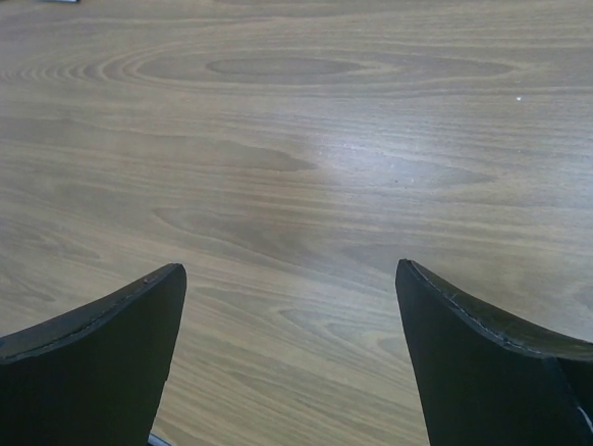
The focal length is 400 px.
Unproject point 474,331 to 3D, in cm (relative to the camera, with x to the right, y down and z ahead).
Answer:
(3.7, 2.2, 8.2)

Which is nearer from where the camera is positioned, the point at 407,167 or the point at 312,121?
the point at 407,167

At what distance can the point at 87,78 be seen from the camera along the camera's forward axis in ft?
1.522

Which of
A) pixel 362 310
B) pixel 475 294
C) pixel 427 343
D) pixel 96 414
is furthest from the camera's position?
pixel 362 310

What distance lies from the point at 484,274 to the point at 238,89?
0.254 metres

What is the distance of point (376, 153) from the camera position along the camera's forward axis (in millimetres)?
304

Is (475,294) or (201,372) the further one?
(201,372)

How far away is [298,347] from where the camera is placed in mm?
348

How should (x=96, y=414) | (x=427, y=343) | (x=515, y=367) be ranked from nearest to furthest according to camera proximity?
(x=515, y=367)
(x=96, y=414)
(x=427, y=343)

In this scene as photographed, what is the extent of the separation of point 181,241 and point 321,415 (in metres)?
0.209

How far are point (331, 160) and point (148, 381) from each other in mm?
239

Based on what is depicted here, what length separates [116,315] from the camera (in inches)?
3.79

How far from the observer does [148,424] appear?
11.5 centimetres

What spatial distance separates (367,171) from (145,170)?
24.5cm

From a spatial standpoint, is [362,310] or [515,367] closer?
[515,367]

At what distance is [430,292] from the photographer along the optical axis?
0.361ft

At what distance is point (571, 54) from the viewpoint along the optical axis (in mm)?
241

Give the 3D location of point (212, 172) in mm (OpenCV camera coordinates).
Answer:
(-79, -47, 382)

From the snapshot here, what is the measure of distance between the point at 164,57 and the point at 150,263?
0.212 metres

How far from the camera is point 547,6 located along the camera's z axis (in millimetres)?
245

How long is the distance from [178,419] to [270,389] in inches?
5.16

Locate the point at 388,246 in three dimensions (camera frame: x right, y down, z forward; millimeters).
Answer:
(70, 18, 304)

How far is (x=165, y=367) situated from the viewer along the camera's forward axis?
0.422 feet
